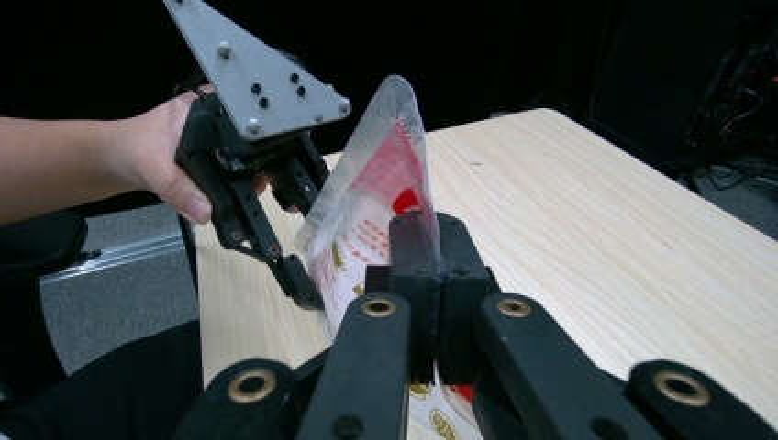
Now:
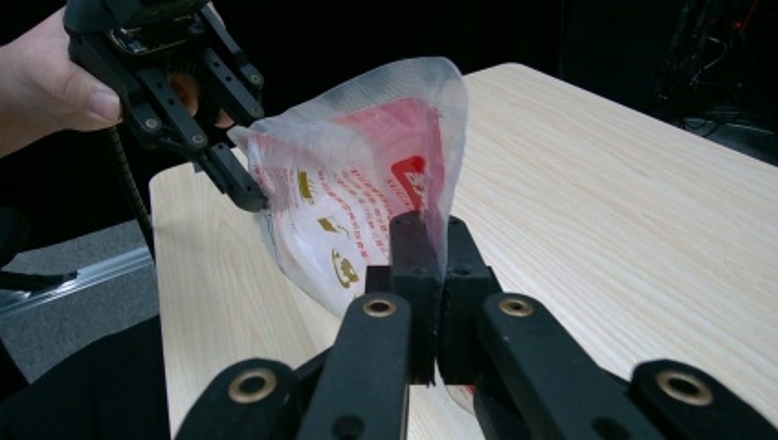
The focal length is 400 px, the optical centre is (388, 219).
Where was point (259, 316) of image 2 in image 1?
[292, 346]
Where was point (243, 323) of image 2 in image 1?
[277, 351]
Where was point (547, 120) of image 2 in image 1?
[578, 175]
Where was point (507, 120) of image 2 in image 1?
[539, 170]
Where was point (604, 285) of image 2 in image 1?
[619, 358]
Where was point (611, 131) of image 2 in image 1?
[640, 195]
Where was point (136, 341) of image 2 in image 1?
[170, 348]
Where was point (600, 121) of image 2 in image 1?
[630, 184]
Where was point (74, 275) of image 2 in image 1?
[97, 254]
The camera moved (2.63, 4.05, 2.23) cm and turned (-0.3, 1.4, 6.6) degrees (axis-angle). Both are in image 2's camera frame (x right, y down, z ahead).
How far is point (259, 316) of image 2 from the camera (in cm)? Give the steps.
Match in image 1: (292, 346)
Lens distortion: small
Corrected for the turn = (292, 346) rotated by (0.3, -1.4, -6.6) degrees = (297, 355)
Shift in y = 355 - 316 = 39 px
Pixels from centre = 355 - 219 = 136 px
Depth = (focal length * move down - pixels from centre * move ahead) / shift = (400 * 4.05 - 136 * 2.23) / 39 = (1620 - 303.28) / 39 = 1316.72 / 39 = 33.8 cm
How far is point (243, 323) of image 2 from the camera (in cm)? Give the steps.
Match in image 1: (277, 351)
Lens distortion: small
Corrected for the turn = (277, 351) rotated by (0.3, -1.4, -6.6) degrees = (283, 362)
Shift in x = 283 - 243 = 40 px
Pixels from centre = 283 - 388 = -105 px
Depth = (focal length * move right - pixels from centre * move ahead) / shift = (400 * 2.63 - (-105) * 2.23) / 40 = (1052 - (-234.15)) / 40 = 1286.15 / 40 = 32.2 cm
